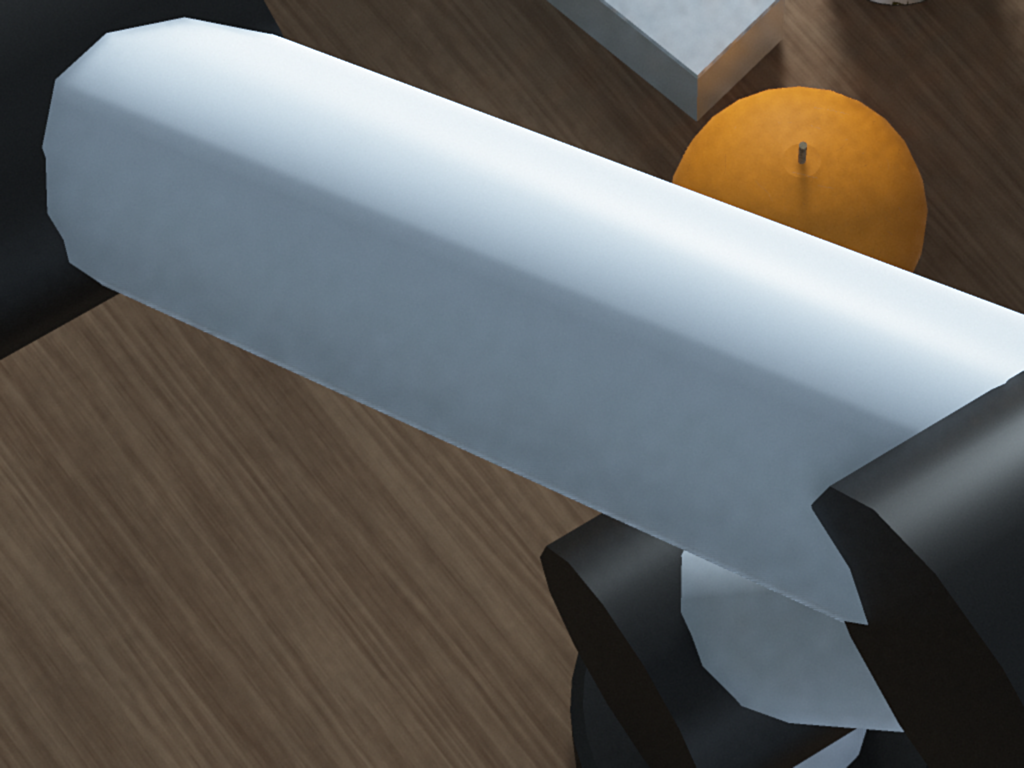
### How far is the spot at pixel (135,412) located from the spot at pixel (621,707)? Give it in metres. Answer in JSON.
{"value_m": 0.232}

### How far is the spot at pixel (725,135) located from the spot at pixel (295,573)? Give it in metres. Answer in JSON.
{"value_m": 0.196}

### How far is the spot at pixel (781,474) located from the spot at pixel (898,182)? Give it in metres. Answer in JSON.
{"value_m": 0.424}

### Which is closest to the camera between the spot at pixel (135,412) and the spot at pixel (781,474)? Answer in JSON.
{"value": "spot at pixel (781,474)"}

